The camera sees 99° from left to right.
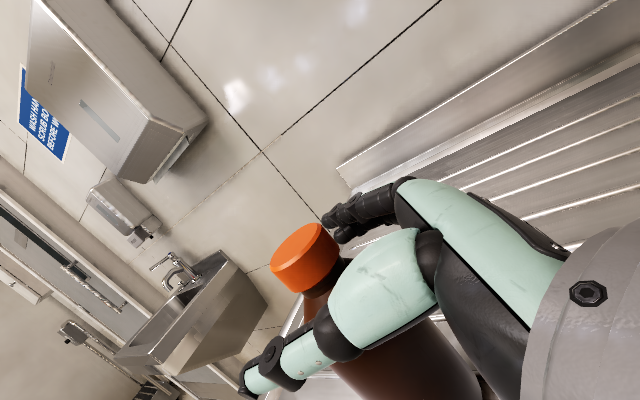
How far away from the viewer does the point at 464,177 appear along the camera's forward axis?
1.174ft

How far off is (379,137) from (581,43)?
0.974 feet

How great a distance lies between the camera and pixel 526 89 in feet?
1.288

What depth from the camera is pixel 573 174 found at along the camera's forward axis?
0.245 meters

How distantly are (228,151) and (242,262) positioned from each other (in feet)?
1.458

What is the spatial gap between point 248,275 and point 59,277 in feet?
4.581

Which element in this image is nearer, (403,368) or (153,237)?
(403,368)

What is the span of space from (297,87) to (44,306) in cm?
318.6

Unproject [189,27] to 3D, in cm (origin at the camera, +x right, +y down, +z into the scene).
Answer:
(-26.4, -34.8, 55.3)

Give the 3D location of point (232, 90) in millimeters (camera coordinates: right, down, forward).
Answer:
(-191, -240, 599)

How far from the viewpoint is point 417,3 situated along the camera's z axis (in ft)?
1.324

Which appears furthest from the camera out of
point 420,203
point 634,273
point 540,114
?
point 540,114

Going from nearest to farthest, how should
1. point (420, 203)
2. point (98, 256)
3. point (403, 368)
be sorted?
point (420, 203) → point (403, 368) → point (98, 256)

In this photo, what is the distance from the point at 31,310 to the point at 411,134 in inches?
131.62

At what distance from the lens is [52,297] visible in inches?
95.51

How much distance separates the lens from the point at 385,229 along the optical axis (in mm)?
385

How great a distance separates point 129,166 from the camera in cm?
69.0

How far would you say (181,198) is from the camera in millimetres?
892

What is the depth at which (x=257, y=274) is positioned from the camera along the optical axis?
0.985m

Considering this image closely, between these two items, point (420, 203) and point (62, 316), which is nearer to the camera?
point (420, 203)

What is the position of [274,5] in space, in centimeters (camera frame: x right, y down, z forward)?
(-7.9, -33.7, 47.4)

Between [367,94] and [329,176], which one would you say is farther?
[329,176]

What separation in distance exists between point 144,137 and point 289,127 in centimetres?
32.1
